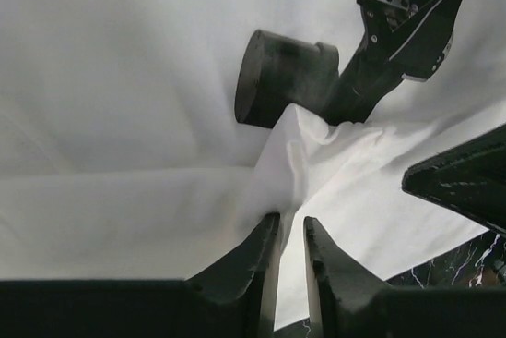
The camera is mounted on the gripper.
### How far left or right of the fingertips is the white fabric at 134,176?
58 mm to the left

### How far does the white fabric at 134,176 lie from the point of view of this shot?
133 mm

